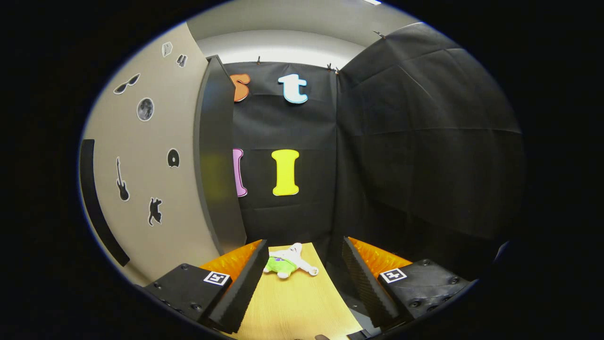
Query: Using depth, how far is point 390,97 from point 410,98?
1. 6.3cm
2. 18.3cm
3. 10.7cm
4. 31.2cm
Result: 3.
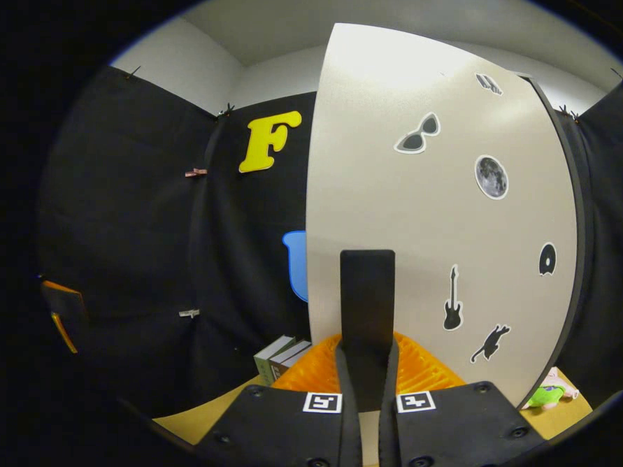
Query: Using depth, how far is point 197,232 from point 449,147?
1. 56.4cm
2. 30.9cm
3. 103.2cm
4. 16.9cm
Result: 3.
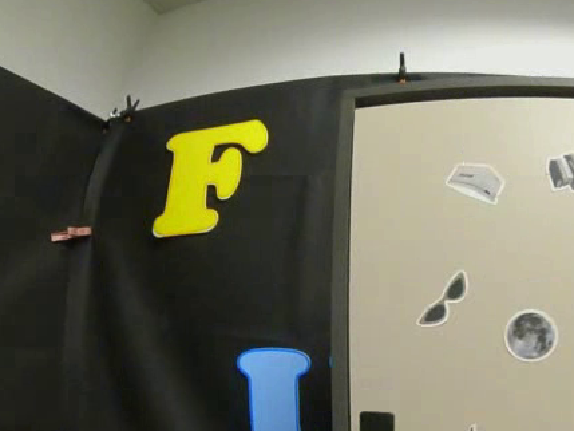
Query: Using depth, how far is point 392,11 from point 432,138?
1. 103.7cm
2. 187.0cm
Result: 1.
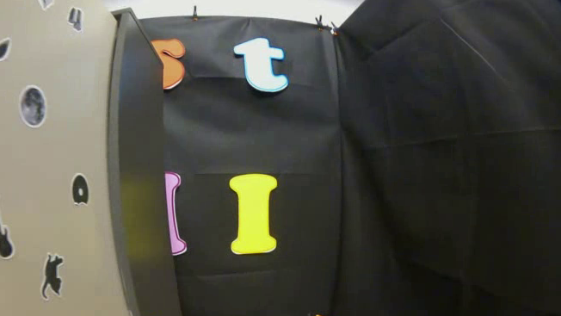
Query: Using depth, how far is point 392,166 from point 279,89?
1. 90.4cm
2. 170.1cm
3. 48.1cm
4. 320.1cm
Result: 3.
